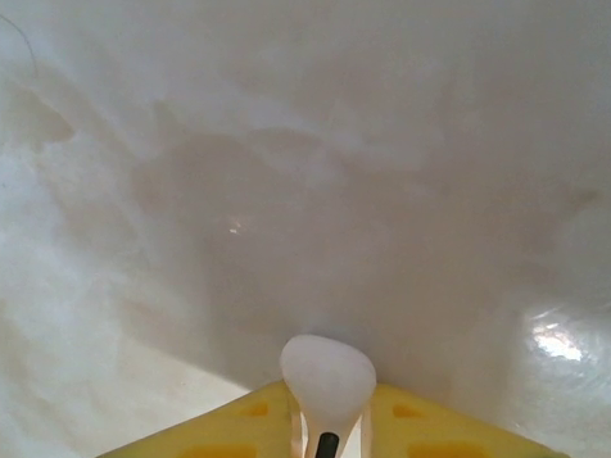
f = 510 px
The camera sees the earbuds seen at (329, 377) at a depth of 8.7 centimetres.
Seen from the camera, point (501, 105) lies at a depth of 6.5 centimetres.
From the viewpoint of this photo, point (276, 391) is 8.6 centimetres away.
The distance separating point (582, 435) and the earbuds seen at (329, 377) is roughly 4.4 centimetres.
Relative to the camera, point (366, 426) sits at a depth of 8.3 centimetres.
